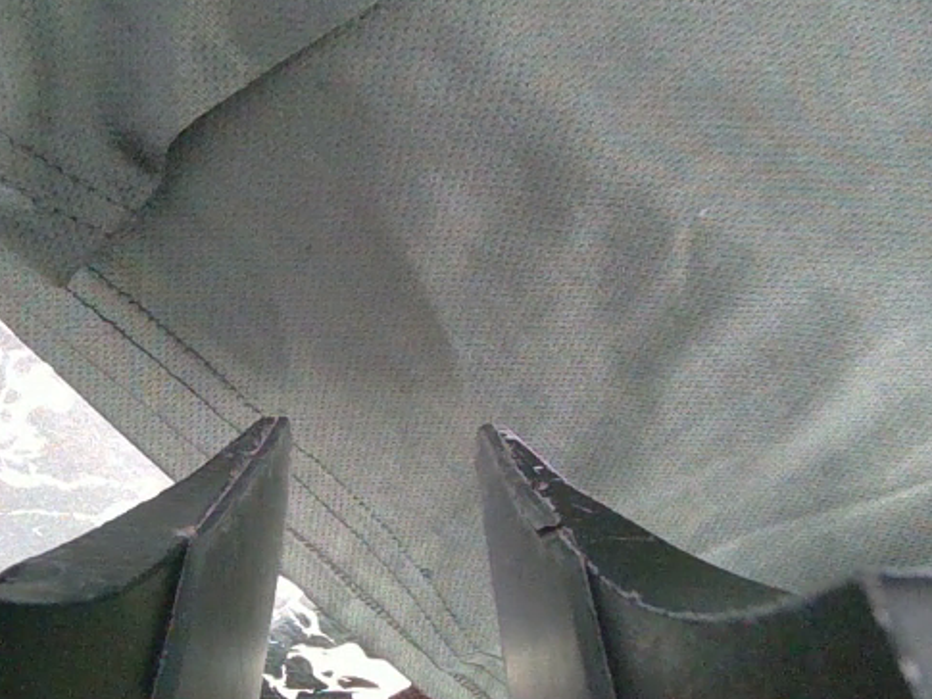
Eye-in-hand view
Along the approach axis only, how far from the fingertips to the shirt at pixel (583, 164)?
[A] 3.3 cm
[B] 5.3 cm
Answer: A
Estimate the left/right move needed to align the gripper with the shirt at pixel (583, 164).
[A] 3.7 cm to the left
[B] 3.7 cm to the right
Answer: B
